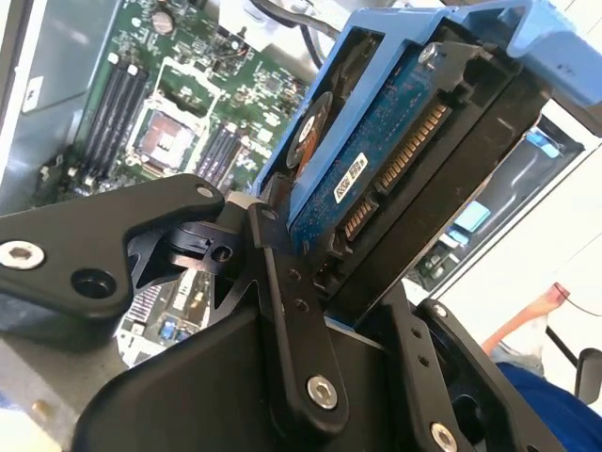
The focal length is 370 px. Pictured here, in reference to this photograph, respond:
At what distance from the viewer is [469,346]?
0.105 metres

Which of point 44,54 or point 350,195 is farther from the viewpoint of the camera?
point 44,54

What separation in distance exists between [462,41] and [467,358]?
3.26 inches

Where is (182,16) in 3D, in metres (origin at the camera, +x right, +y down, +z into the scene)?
(-0.123, -0.219, 0.379)

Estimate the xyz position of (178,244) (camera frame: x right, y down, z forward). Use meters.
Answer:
(-0.033, 0.004, 0.099)

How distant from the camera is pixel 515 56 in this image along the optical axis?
72 millimetres

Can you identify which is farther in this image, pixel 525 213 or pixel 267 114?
pixel 267 114

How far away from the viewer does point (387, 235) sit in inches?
3.78

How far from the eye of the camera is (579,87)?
74mm

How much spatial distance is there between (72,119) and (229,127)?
171 millimetres

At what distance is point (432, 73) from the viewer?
3.53 inches

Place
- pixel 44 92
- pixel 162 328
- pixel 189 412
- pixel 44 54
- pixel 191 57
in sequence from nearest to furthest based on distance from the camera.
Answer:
pixel 189 412
pixel 44 54
pixel 44 92
pixel 191 57
pixel 162 328

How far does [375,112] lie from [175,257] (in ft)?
0.228

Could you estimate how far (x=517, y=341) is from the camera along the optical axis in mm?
1012

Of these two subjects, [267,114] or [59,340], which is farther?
[267,114]

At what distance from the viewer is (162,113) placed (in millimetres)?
423

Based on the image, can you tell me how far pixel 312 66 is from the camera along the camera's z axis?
41.1 cm

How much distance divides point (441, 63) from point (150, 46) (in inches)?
15.40

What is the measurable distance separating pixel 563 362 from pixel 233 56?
51.40 inches

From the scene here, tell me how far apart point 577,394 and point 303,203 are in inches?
53.52

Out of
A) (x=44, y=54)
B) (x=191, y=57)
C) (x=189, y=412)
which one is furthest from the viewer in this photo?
(x=191, y=57)

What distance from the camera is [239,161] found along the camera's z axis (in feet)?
1.496

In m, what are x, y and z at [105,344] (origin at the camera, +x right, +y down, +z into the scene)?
(-0.034, 0.020, 0.064)
